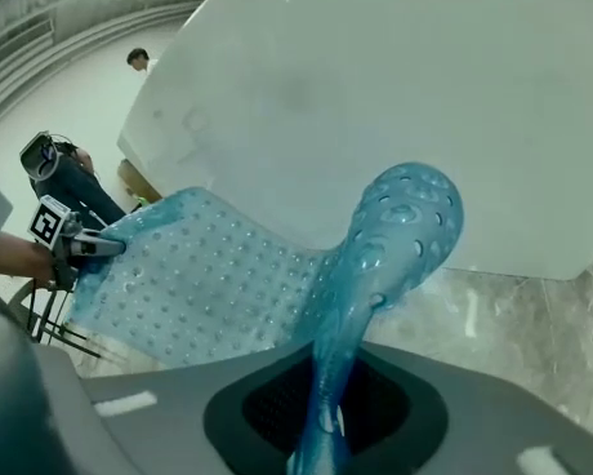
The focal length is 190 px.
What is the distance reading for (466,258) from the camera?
30.8cm

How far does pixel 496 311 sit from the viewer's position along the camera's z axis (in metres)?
0.243

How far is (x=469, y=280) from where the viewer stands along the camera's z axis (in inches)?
11.75

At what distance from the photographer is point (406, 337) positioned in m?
0.343

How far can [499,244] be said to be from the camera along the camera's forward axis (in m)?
0.245

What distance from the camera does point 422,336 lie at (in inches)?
12.90

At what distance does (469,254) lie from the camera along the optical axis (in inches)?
11.71

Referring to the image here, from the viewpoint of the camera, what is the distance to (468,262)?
12.14 inches
